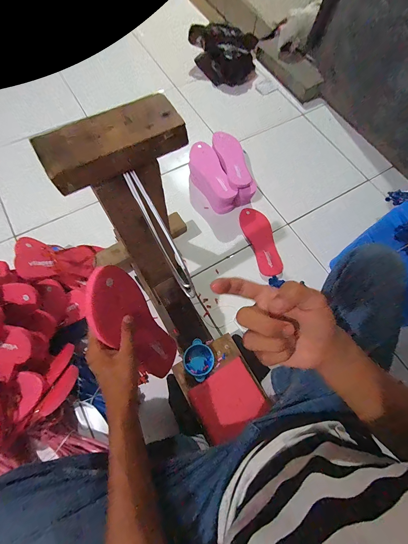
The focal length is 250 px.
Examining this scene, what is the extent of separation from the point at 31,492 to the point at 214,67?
1.39m

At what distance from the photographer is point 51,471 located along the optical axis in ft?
1.20

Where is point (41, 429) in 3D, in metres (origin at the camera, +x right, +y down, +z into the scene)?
(-0.344, 0.334, 0.533)

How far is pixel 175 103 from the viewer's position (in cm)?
100.5

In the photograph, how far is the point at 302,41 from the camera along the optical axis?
1003 mm

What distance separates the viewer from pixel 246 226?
0.82 m

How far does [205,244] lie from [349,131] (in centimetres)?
78.0

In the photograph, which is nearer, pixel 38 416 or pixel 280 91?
pixel 38 416

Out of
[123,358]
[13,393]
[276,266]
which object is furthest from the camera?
[276,266]

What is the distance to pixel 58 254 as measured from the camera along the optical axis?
637 mm

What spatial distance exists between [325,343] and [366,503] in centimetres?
12.9

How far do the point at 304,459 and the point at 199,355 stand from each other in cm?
32.4

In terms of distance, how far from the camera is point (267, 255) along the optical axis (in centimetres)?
79.4

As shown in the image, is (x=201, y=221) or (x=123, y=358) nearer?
(x=123, y=358)

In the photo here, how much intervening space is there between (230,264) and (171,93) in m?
0.77

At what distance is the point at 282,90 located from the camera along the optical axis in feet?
3.52

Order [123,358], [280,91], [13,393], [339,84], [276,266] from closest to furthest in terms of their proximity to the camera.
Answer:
[123,358], [13,393], [276,266], [339,84], [280,91]

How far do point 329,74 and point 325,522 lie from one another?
1314mm

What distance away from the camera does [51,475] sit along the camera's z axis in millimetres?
364

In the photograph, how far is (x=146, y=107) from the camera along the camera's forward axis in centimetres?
24.2

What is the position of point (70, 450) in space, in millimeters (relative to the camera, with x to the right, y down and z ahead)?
(-296, 397, 559)

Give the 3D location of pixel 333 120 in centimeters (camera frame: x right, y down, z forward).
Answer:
(53.1, -62.3, 103.0)

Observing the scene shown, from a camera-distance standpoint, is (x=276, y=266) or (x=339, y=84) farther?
(x=339, y=84)
